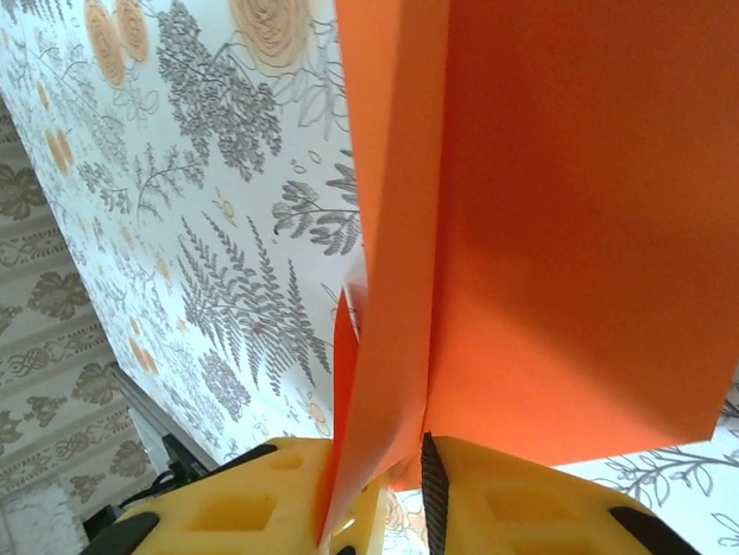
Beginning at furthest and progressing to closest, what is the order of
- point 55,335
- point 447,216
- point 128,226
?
point 55,335 → point 128,226 → point 447,216

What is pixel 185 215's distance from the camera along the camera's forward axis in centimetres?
24.0

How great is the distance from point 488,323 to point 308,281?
0.08m

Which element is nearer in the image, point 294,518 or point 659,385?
point 294,518

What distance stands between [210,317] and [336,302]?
0.13 meters

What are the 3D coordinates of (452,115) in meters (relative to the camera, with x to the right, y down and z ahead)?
(0.018, -0.035, 0.101)

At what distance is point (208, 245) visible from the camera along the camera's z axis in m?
0.23

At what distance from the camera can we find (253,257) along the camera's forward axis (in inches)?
7.90

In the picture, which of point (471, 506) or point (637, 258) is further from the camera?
point (637, 258)

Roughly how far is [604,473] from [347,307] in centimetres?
9.1

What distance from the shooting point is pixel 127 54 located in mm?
216

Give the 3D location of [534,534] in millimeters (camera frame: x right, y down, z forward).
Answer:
(21, 32, 57)

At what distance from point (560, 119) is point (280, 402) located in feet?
0.66

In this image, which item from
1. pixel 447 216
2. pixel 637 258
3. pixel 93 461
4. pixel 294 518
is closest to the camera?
pixel 294 518

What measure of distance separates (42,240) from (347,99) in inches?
24.91

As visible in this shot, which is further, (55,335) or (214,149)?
(55,335)

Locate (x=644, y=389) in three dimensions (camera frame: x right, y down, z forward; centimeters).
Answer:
(5.5, 2.2, 9.2)

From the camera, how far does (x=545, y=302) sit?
0.331 feet

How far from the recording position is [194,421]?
41.0 cm

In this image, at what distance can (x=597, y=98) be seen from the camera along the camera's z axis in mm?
80

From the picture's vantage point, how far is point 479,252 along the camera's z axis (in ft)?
0.36

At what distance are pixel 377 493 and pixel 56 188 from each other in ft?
1.53

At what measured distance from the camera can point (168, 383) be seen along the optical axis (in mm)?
427
